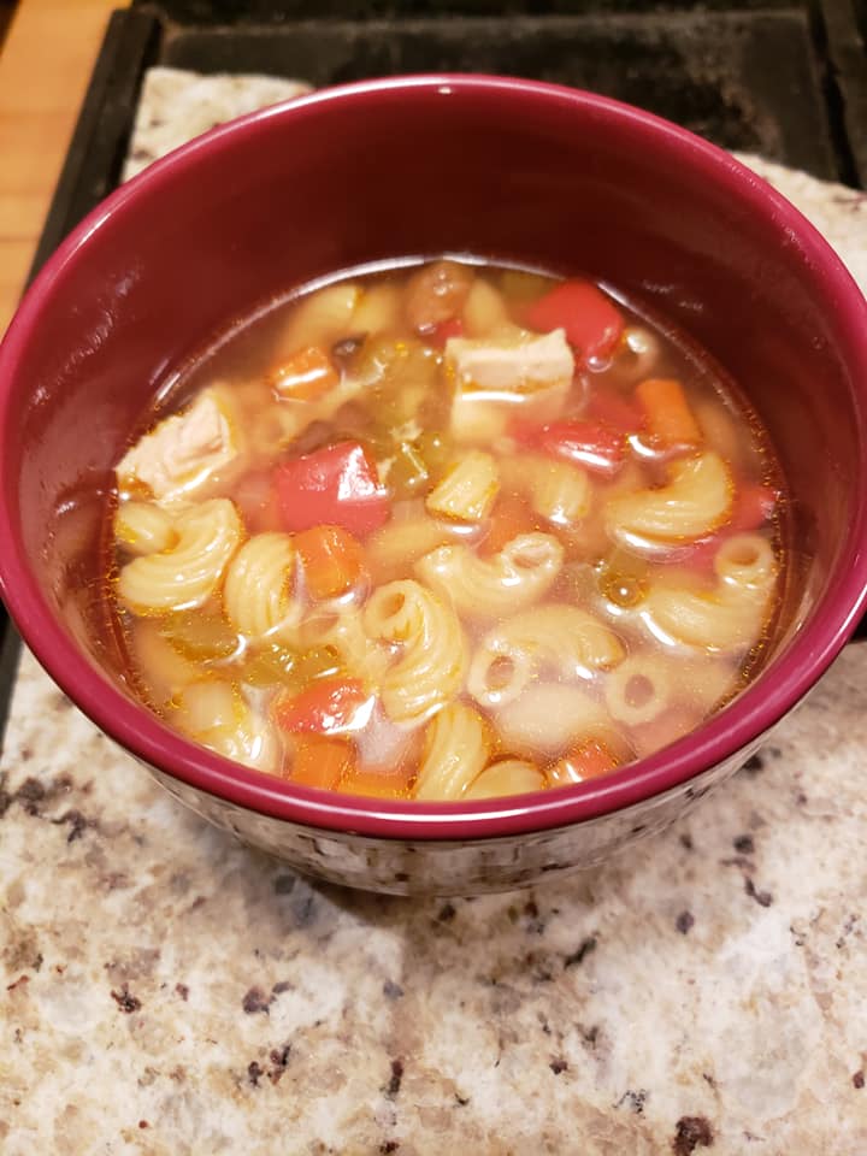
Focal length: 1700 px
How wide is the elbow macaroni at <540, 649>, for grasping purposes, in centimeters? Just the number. 1.1
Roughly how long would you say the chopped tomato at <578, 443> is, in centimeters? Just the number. 1.9
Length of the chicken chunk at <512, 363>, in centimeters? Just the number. 2.1
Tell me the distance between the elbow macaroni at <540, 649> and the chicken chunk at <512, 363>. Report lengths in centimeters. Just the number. 5.4
